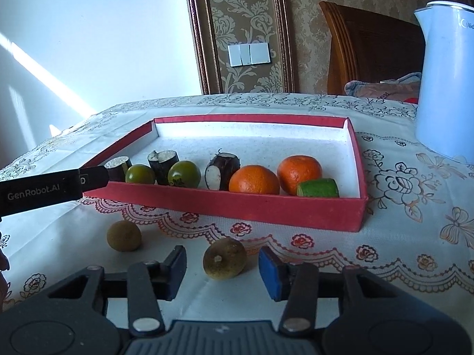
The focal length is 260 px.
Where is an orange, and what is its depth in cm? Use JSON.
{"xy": [256, 179], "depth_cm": 20.5}
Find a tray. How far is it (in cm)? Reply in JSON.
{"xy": [262, 139], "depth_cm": 36.0}
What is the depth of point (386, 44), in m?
1.015
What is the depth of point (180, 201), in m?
0.236
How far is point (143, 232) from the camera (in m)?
0.227
